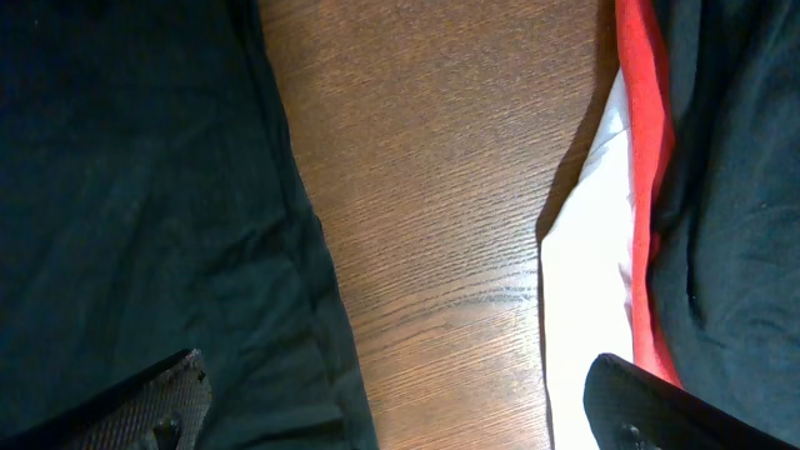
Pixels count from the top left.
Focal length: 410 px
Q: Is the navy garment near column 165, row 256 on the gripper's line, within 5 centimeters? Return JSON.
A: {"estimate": false}
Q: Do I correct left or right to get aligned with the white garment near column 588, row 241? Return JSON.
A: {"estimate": "right"}
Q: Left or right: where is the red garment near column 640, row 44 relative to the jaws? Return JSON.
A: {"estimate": "right"}
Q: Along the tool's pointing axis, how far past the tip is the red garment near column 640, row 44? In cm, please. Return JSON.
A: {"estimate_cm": 11.9}
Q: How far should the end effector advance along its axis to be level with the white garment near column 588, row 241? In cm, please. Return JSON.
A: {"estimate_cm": 11.8}
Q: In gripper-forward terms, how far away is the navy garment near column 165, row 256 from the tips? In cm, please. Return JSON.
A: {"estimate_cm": 10.9}
